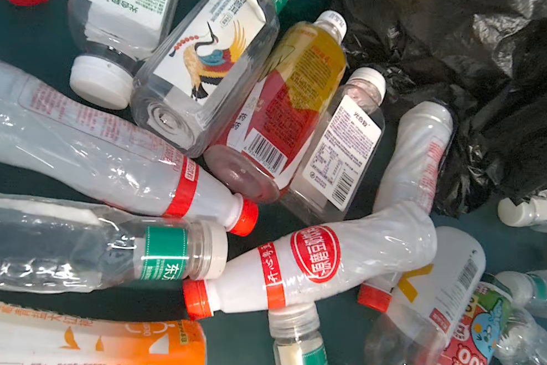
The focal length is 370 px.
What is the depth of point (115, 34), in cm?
25.2
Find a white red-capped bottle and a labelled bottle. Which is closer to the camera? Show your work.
White red-capped bottle: at (312, 264), depth: about 28.2 cm
Labelled bottle: at (2, 116), depth: about 20.3 cm
Compare the depths: 20.3 < 28.2
Answer: labelled bottle
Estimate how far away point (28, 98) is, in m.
0.208
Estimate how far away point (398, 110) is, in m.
0.376
